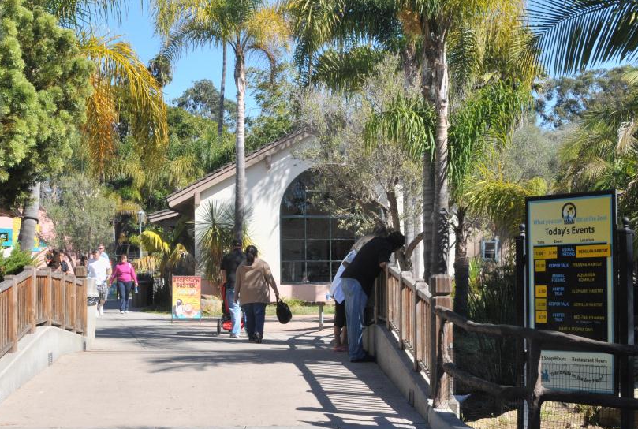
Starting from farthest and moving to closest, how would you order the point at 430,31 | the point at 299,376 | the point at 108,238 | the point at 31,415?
the point at 108,238 > the point at 430,31 > the point at 299,376 > the point at 31,415

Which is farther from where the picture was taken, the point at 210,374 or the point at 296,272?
the point at 296,272

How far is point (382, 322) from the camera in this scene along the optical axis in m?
12.5

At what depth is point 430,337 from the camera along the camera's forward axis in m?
9.24

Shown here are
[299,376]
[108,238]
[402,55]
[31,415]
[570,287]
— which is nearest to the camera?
[570,287]

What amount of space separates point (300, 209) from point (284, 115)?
42.1ft

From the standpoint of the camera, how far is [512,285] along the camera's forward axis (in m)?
17.1

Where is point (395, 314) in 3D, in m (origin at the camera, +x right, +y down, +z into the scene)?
(0.94, 1.23, 11.72)

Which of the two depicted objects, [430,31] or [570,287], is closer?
[570,287]

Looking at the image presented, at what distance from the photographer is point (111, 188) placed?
52.0 m

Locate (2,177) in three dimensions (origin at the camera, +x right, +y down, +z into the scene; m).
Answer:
(-3.94, -0.46, 11.82)

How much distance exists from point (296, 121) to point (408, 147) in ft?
57.3

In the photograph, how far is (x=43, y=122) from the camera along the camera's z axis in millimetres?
12666

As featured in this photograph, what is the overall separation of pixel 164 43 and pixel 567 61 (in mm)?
17014

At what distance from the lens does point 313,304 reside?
30.6 meters

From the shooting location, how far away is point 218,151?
47.5 m

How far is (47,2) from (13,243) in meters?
7.13

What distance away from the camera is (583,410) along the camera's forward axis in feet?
30.3

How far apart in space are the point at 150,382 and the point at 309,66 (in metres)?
8.21

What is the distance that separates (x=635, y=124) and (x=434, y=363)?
14.6 m

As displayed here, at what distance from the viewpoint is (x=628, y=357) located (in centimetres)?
753

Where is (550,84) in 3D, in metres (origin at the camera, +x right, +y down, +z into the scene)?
(15.13, -8.49, 63.04)

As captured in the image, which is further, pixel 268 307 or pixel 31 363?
pixel 268 307
